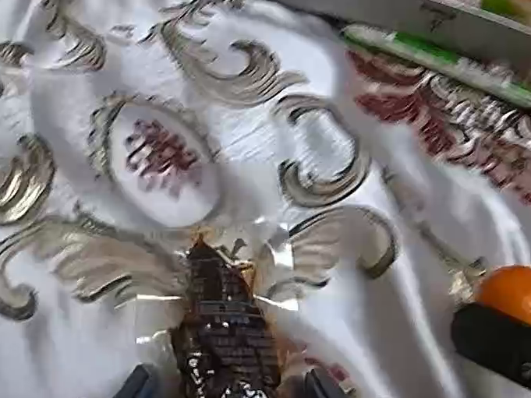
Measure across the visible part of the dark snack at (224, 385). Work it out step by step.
True size ~ 2.5 cm
Edges: (183, 394), (279, 375)
Size in pixels = sqrt((279 - 183)**2 + (394 - 375)**2) = 98 px
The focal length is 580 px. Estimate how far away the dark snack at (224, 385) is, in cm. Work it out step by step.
Distance = focal length * true size / size in pixels = 580 * 2.5 / 98 = 14.8 cm
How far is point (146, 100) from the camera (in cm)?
25.6
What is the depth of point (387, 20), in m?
0.349
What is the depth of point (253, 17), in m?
0.333
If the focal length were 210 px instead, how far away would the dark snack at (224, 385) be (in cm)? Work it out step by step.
Distance = focal length * true size / size in pixels = 210 * 2.5 / 98 = 5.4 cm
